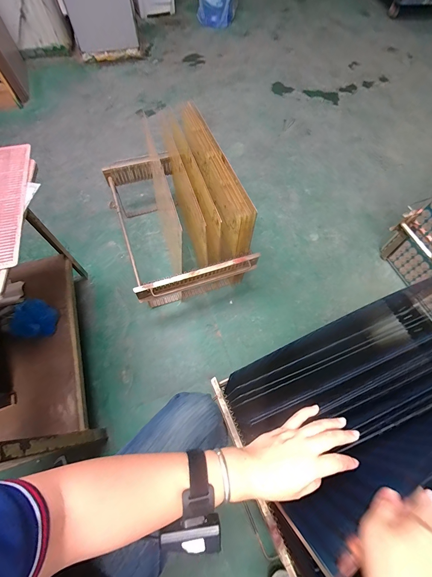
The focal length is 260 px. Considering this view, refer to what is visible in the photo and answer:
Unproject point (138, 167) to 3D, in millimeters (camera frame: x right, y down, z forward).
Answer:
(-304, -471, 1026)

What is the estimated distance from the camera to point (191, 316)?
96.7cm

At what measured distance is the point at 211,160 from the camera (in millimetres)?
797

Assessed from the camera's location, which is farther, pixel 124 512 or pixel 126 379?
pixel 126 379

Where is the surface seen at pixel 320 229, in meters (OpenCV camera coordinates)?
(0.468, -0.264, 1.173)

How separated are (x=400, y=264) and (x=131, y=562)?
3.875 ft

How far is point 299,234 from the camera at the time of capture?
3.807 ft

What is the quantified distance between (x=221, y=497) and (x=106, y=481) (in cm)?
12.9

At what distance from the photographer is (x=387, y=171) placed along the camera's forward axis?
4.312ft

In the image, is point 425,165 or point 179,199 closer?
point 179,199

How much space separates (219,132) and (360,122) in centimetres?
83.9

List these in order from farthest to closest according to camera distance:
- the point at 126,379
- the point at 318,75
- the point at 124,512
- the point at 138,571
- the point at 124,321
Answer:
1. the point at 318,75
2. the point at 124,321
3. the point at 126,379
4. the point at 138,571
5. the point at 124,512

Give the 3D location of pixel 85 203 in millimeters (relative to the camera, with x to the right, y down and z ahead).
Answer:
(-582, -378, 1173)

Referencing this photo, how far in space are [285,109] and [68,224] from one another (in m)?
1.36

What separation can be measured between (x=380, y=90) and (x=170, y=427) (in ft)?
7.17

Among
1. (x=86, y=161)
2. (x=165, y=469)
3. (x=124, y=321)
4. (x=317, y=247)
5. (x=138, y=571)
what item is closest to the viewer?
(x=165, y=469)

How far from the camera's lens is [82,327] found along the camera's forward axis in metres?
0.93

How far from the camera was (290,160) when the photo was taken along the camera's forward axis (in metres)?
1.34

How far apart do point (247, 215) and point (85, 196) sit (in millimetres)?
852

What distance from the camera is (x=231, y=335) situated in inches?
37.25

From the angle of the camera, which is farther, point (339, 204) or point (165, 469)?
point (339, 204)

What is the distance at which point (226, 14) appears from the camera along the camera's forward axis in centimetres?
194.2

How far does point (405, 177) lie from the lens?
1283 mm
